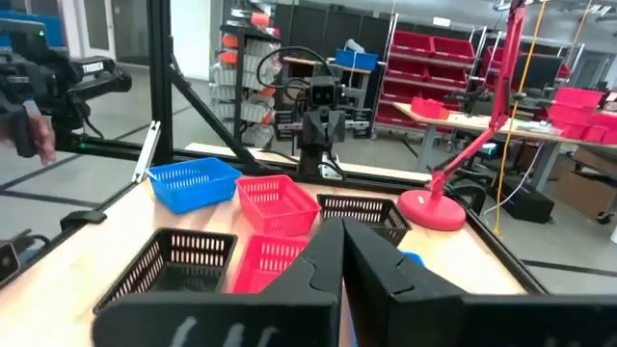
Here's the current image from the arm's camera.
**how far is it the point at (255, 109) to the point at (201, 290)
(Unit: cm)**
253.0 cm.

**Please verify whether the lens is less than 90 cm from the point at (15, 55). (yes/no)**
Yes.

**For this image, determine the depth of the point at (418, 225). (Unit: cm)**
64.6 cm.

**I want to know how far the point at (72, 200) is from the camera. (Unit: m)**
2.107 m.

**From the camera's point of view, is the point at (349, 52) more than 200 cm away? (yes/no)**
Yes.

